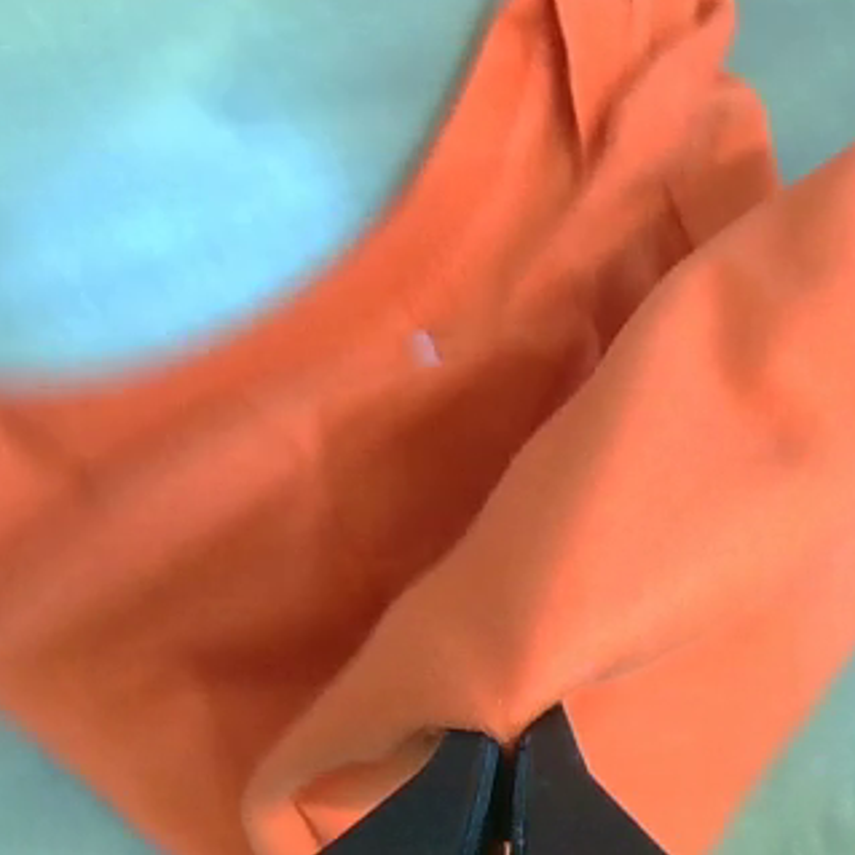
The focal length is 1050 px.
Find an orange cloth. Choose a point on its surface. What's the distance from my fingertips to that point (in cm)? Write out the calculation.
Where the fingertips would meet: pixel (514, 705), depth ≈ 14.9 cm
Orange cloth: pixel (590, 438), depth ≈ 15.9 cm
Forward = object depth − fingertip depth = 15.9 − 14.9 = 1.0 cm
Right of the fingertips ≈ 1.1 cm
Down from the fingertips ≈ -3.9 cm
Distance = √(forward² + right² + down²) = √(1.0² + 1.1² + (-3.9)²) = 4.2 cm
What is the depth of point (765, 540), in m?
0.18
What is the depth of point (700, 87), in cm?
28.2
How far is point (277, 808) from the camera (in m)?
0.17
